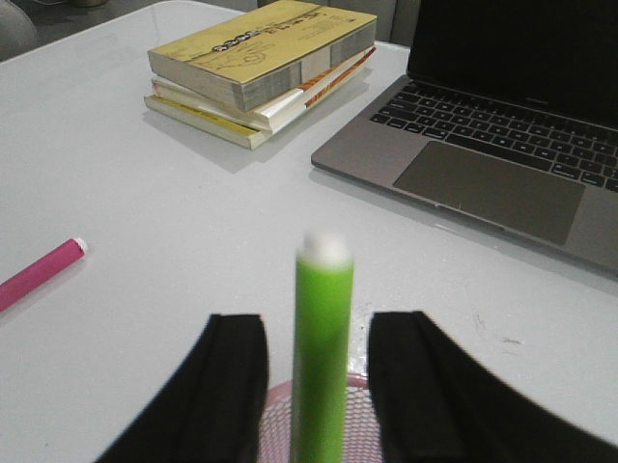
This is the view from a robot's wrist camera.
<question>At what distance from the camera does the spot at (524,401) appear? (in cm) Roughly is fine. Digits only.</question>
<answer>8</answer>
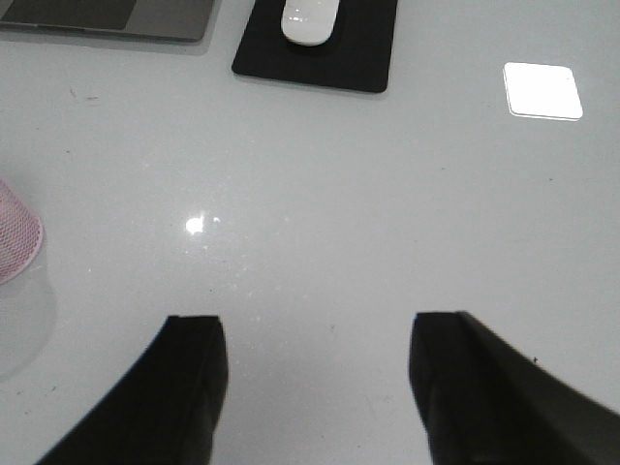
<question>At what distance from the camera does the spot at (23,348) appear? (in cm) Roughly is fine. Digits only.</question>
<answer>35</answer>
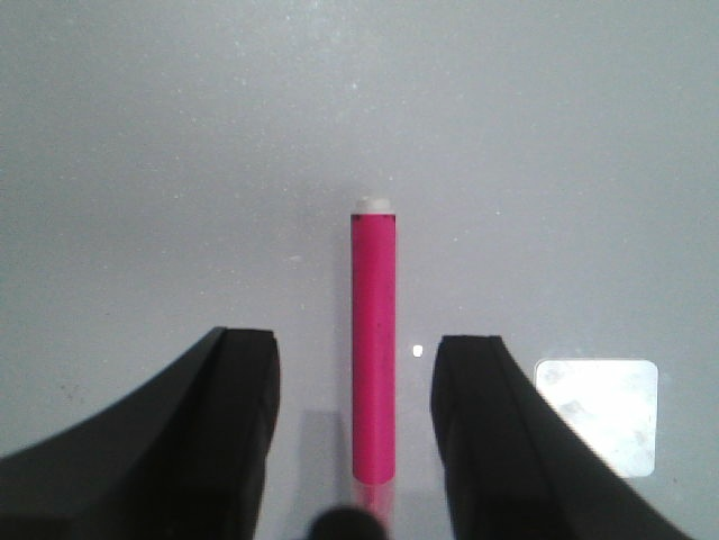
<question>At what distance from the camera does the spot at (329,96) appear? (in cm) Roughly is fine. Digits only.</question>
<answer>20</answer>
